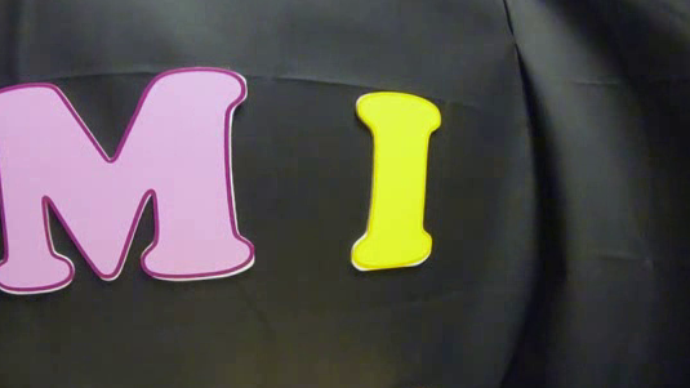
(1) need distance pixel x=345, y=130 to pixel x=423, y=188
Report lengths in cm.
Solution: 17.2 centimeters
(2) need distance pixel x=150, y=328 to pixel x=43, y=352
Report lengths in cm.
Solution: 17.2 centimeters
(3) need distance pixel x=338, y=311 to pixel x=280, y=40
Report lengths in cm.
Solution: 46.3 centimeters
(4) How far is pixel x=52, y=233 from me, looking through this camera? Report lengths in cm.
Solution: 41.7 centimeters
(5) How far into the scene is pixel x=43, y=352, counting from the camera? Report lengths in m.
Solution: 0.425 meters
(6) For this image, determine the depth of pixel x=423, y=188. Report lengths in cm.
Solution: 66.8 centimeters
